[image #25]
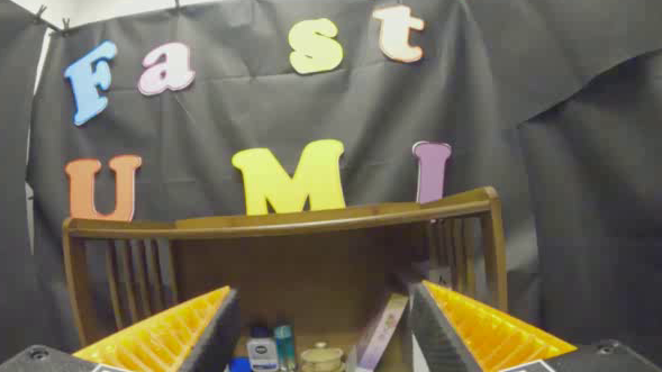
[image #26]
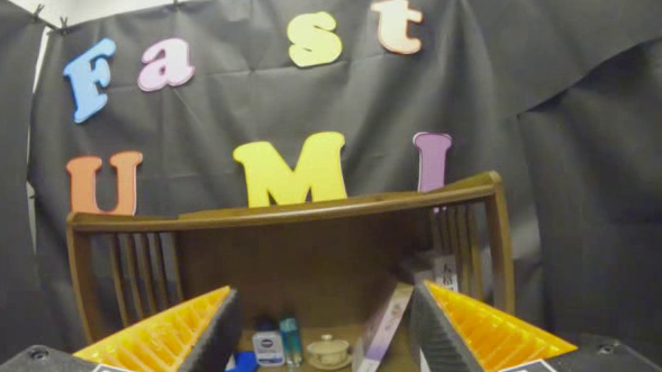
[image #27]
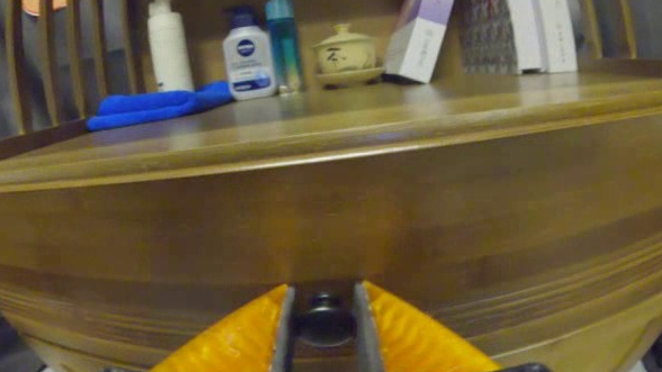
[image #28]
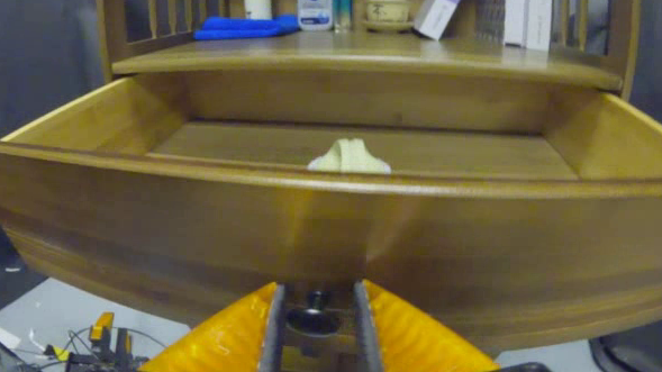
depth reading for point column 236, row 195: 13 cm.
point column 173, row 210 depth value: 14 cm.
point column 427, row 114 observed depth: 42 cm.
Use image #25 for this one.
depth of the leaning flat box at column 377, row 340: 56 cm.
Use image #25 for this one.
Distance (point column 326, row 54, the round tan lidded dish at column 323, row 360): 114 cm.
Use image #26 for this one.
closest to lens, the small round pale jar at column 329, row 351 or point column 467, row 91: The small round pale jar at column 329, row 351.
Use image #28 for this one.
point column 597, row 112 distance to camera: 27 cm.
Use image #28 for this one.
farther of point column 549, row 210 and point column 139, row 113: Point column 139, row 113.
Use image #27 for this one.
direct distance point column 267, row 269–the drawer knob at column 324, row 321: 3 cm.
